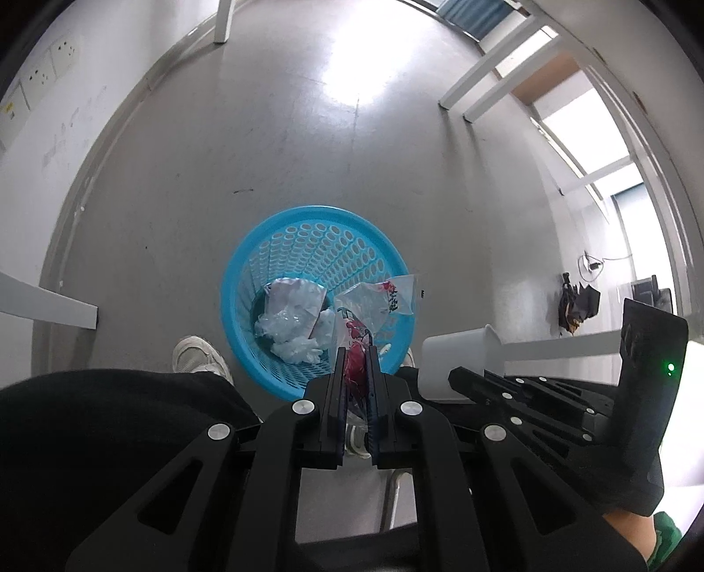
Q1. Which is nearer to us in this shot, the point at 452,352 or the point at 551,268?
A1. point at 452,352

Q2. Is the point at 224,389 set back farther from the camera than the point at 459,375? True or false?
A2. True.

Q3. The point at 497,403 — depth in cm?
A3. 13.5

